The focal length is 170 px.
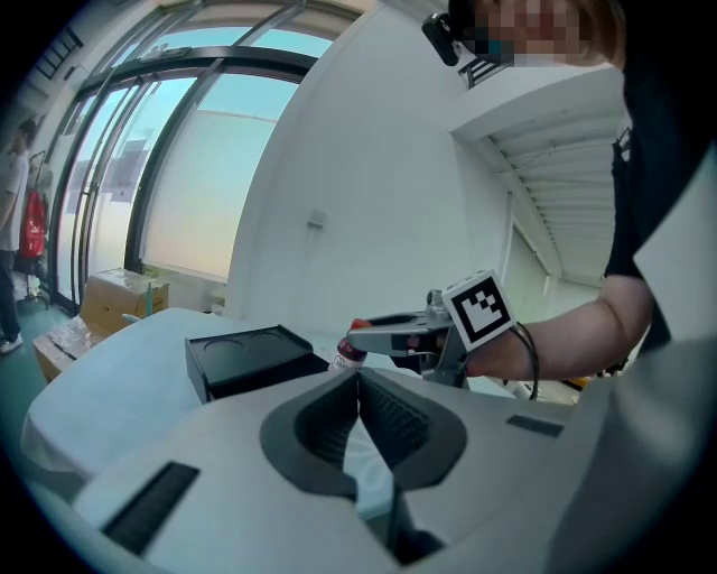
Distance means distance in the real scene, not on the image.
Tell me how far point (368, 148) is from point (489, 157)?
1.307 metres

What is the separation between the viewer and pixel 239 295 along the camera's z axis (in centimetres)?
74.3

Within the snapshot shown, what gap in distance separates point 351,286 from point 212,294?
117.6 centimetres

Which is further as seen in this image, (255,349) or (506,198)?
(506,198)

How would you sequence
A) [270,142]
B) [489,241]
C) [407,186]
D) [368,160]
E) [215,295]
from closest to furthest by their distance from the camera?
[270,142]
[368,160]
[407,186]
[215,295]
[489,241]

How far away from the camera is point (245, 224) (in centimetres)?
70.1

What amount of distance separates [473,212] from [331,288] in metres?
1.359

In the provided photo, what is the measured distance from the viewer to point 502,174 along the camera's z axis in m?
1.275

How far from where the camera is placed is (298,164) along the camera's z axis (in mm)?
747

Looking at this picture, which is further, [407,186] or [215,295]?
[215,295]

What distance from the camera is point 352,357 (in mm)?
214

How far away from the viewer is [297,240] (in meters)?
0.822

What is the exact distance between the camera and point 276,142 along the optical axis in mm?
667

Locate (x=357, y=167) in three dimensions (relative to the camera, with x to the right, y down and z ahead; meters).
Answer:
(-0.008, -0.682, 0.857)

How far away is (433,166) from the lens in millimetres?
1028

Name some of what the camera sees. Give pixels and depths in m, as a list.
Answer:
- box (244,357): 0.275 m
- bottle (350,352): 0.213 m

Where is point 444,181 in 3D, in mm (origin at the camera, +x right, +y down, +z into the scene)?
(642, -796, 1082)

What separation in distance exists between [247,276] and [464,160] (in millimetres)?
1842
